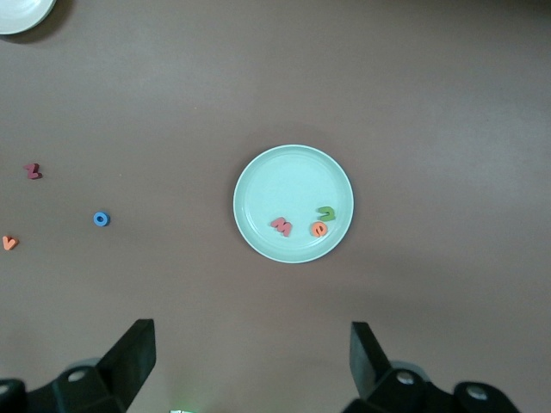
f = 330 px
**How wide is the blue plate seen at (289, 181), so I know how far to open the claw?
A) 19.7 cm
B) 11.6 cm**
A

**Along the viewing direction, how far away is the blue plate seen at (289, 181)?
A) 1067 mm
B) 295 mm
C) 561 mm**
C

